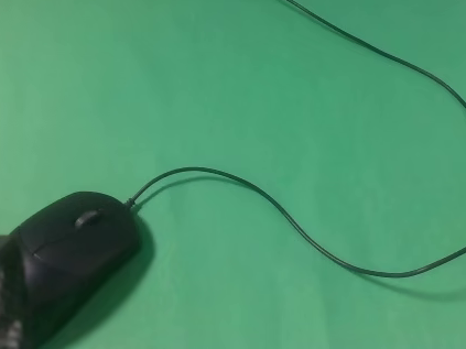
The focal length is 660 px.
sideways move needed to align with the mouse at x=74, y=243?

0.108 meters to the left

